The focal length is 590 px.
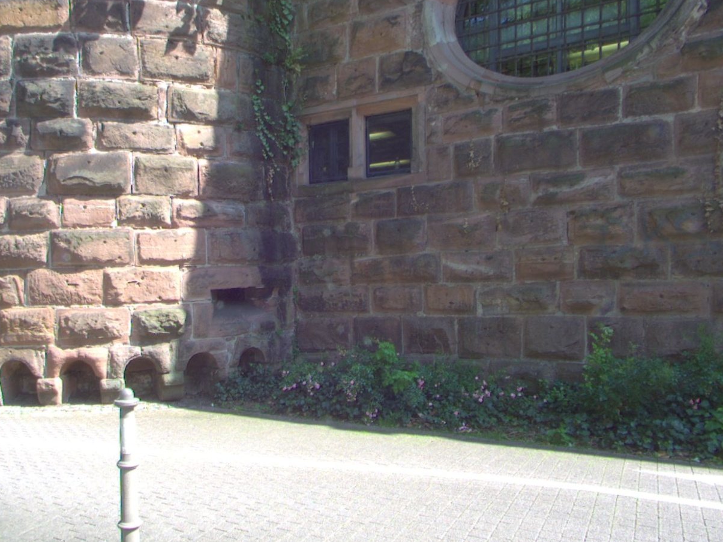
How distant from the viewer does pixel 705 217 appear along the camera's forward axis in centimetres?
626

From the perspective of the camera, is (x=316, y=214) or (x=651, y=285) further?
(x=316, y=214)

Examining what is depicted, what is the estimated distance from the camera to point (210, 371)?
7.28 m

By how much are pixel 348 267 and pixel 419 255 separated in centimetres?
96

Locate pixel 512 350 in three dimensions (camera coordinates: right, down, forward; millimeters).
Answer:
(1693, 883, 6986)

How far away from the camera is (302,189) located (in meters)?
8.03

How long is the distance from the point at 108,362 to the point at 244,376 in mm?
1886

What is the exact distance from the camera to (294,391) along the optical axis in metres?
6.78

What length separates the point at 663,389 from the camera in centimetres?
565

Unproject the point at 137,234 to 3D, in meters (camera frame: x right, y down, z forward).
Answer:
(-2.62, -0.42, 6.65)

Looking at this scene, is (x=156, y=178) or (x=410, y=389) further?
(x=156, y=178)

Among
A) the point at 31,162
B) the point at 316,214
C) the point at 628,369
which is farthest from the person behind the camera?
the point at 316,214

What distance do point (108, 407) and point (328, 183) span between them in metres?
3.98

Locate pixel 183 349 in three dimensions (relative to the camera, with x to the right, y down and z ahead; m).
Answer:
(-2.14, 0.91, 6.82)

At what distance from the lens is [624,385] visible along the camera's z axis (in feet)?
17.6

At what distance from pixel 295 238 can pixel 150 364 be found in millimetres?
2523

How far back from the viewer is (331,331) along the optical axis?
7.83 m

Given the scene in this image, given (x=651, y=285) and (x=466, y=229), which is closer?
(x=651, y=285)

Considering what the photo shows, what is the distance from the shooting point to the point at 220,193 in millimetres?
7179

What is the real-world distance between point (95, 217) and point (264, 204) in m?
2.15

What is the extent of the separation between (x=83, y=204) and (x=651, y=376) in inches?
235

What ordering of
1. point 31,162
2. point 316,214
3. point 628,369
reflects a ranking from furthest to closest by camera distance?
point 316,214 > point 31,162 > point 628,369

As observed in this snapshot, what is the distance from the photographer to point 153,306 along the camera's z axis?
6660 millimetres
